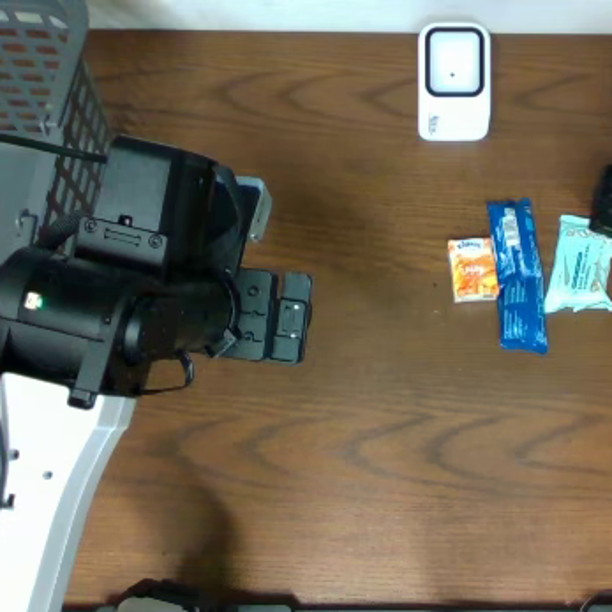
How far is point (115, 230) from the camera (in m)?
0.45
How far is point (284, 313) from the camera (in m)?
0.58
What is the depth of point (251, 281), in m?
0.56
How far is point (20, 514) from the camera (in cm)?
38.0
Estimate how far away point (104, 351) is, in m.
0.39
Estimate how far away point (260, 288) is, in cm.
56.1
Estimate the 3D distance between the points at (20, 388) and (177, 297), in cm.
9.3
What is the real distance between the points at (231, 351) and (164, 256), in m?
0.13
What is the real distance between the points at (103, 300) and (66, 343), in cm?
2.7
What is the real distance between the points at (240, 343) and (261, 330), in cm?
1.8
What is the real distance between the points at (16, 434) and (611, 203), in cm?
60.6
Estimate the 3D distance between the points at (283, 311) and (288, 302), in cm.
0.8
